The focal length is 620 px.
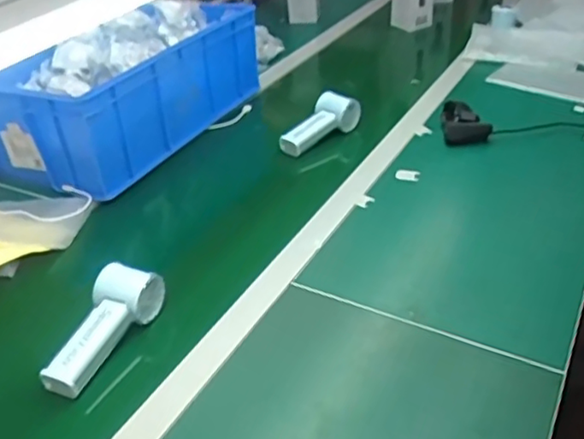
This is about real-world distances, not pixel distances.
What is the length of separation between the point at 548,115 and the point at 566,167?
0.10 m

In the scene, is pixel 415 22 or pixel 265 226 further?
pixel 415 22

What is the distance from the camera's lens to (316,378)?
0.60m

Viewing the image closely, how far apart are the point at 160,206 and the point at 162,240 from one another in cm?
5.5

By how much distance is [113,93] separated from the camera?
87.3 centimetres

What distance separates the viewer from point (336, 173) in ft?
3.50

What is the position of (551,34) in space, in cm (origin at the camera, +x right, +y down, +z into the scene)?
(48.5, -34.6, 114.7)

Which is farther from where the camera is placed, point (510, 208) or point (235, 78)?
point (235, 78)

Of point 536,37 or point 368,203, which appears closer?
point 368,203

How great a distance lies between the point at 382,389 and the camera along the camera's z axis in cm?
58.4

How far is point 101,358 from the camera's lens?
24.65 inches

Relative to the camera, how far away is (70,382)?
0.60m

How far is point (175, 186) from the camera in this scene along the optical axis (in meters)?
1.02

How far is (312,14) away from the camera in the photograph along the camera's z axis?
1.60 m

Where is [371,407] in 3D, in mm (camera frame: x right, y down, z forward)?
(72, 170, 567)

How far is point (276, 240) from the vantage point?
1.08 meters

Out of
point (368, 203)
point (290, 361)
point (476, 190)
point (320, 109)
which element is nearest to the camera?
point (290, 361)

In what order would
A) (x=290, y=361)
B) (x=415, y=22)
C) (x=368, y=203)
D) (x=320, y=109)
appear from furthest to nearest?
(x=415, y=22), (x=320, y=109), (x=368, y=203), (x=290, y=361)

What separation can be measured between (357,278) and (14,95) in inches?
21.68

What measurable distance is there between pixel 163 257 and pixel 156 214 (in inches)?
2.84

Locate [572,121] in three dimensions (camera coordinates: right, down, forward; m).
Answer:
(0.463, -0.162, 1.017)

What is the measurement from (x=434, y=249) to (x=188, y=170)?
16.66 inches

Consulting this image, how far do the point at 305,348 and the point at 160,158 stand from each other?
493 mm
